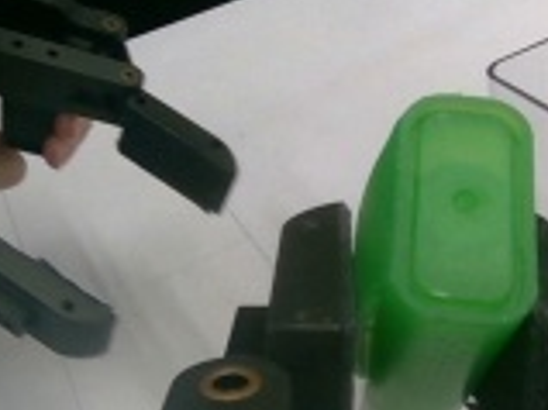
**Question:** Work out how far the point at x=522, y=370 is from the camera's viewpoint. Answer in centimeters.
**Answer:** Roughly 7.8 centimeters from the viewpoint.

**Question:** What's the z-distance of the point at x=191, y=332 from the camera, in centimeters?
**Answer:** Its depth is about 30.6 centimeters.

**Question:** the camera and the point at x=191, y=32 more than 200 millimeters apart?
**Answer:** yep

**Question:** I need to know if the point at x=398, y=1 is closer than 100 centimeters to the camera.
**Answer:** yep

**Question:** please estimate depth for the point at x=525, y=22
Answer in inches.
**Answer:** It's 17.5 inches away.

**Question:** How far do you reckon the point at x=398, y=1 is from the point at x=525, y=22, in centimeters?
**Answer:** Around 9.2 centimeters, point to point.

